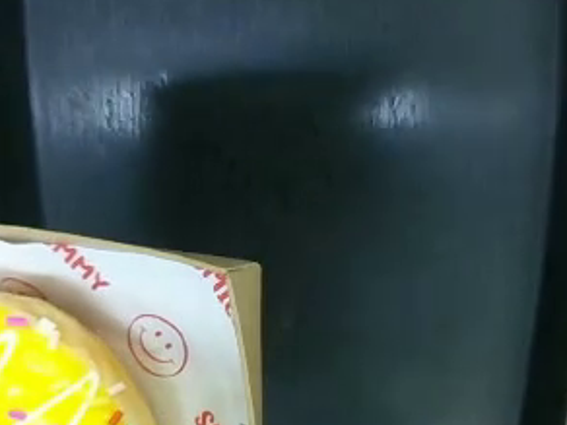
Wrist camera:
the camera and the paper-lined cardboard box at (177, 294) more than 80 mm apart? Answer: yes
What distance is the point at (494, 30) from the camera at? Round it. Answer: Seen from the camera, the point at (494, 30) lies at a depth of 30 cm.
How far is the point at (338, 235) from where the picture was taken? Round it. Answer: The estimated depth of the point at (338, 235) from the camera is 33 cm.
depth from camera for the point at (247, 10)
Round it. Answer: Along the camera's viewing axis, the point at (247, 10) is 31 cm out.
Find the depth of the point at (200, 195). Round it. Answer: The depth of the point at (200, 195) is 33 cm.
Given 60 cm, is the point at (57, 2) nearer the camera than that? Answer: yes
